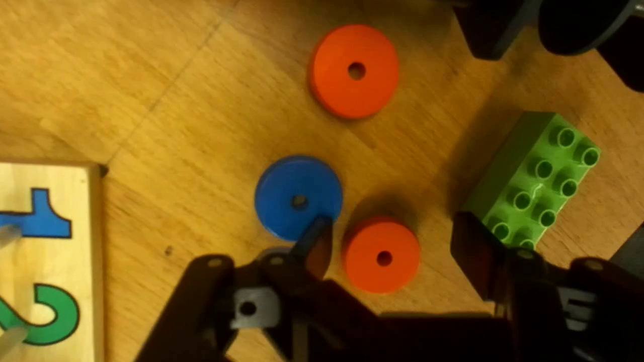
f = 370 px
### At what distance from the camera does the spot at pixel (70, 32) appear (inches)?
5.2 inches

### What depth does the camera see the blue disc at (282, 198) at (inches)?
5.9 inches

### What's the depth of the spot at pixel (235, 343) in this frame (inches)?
6.8 inches

